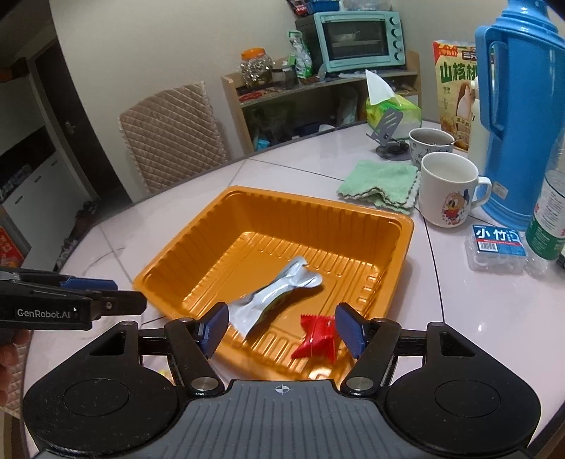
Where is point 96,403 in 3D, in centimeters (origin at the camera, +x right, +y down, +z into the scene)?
(-4.2, 3.6, 4.1)

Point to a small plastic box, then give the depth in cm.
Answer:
(498, 247), 24.2 cm

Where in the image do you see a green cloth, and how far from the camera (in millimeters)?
[380,182], 387 millimeters

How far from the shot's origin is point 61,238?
192.1cm

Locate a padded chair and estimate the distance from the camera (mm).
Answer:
[173,134], 1030 mm

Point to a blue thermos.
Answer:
[519, 106]

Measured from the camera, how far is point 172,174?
1128mm

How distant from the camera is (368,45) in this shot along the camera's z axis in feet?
3.004

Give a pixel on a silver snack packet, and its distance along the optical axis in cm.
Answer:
[279, 293], 28.0 cm

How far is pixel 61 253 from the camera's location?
6.062 feet

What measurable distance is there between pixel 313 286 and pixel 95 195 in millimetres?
3342

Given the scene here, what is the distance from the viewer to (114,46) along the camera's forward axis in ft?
2.701

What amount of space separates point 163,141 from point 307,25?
0.843 meters

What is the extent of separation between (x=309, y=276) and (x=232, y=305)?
0.092 m

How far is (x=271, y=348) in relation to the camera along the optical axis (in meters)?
0.264

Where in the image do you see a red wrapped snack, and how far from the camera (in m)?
[318,335], 0.228 m

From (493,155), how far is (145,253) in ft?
1.961

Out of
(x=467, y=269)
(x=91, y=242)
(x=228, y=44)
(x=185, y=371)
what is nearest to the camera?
(x=185, y=371)

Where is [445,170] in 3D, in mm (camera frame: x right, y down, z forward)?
(233, -105, 316)

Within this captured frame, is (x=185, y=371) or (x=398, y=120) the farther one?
(x=398, y=120)

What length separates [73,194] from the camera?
7.342 ft

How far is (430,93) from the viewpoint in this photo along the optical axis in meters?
0.964

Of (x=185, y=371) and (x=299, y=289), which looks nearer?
(x=185, y=371)
